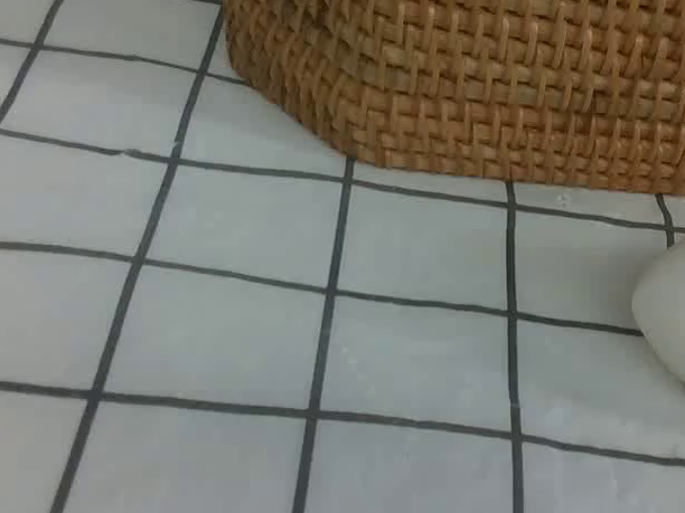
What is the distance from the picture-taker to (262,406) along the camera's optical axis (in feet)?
0.78

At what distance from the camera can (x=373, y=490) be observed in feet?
0.74

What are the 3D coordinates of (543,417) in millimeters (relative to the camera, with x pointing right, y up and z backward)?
(49, -39, -244)

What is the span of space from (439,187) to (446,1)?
6.0cm

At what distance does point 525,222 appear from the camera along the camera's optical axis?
28.9 cm

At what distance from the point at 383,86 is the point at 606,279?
8.2 centimetres

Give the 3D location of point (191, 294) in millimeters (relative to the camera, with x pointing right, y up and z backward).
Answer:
(-37, -9, -258)

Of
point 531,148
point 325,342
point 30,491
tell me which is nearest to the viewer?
point 30,491

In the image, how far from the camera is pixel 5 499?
0.712ft

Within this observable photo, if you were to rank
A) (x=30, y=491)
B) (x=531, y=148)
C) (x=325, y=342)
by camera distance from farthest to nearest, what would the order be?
(x=531, y=148)
(x=325, y=342)
(x=30, y=491)

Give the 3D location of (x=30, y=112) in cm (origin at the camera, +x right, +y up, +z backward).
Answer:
(-8.6, 4.1, -29.7)

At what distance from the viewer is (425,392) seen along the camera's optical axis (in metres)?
0.24

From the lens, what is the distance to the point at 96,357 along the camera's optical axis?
9.55 inches

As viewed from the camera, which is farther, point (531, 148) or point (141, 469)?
point (531, 148)

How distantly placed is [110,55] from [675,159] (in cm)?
17.4

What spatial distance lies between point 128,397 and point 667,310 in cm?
13.1

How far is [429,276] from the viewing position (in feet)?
0.89

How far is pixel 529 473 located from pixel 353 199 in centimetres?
9.6

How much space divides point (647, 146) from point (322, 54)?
0.323ft

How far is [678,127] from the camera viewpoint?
28.3cm

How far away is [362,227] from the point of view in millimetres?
281
